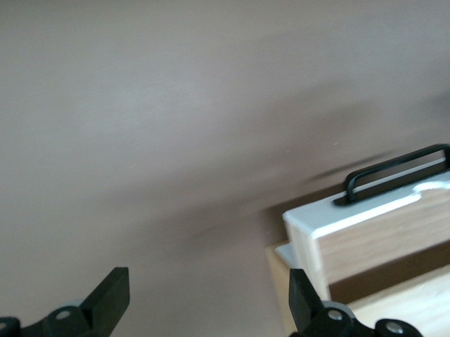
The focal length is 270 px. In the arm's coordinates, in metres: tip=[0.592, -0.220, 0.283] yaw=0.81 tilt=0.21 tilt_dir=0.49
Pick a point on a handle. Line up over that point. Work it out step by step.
Handle: at (401, 169)
Spot straight below the gripper: (185, 183)
Offset right in the picture ≈ 0.286 m
Offset up in the picture ≈ 0.026 m
Picture right, in the arm's axes = (cos(yaw), sin(yaw)) = (cos(0.81), sin(0.81)) = (0.689, 0.724)
Picture up, in the arm's axes = (-sin(yaw), cos(yaw)) = (-0.724, 0.689)
Move = offset right × picture right + offset up × picture up = 0.286 × (0.689, 0.724) + 0.026 × (-0.724, 0.689) = (0.178, 0.225) m
Goal = tip + move = (0.592, -0.220) + (0.178, 0.225) = (0.770, 0.005) m
Distance to move = √(0.178² + 0.225²) = 0.287 m
Lined up to begin with (within 0.02 m)? 0.287 ≥ 0.02, so no
